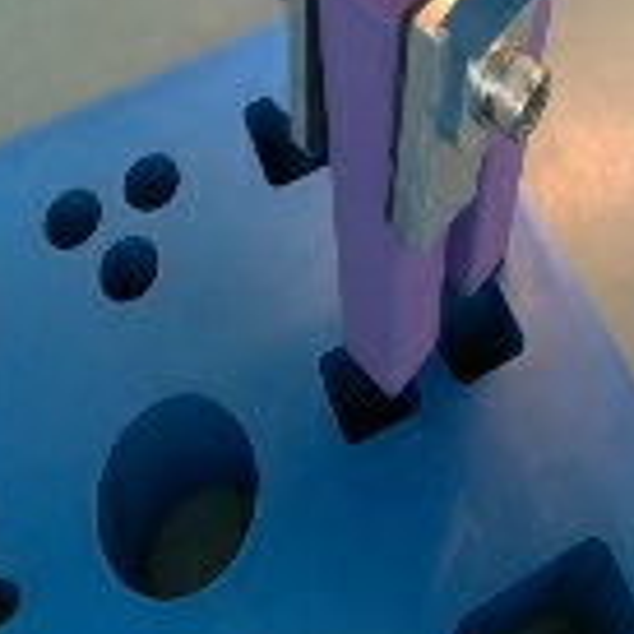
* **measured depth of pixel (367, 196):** 15cm
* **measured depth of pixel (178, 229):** 23cm
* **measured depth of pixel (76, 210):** 24cm
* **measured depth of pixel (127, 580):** 20cm
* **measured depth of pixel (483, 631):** 19cm
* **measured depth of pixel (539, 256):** 21cm
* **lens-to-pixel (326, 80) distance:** 14cm
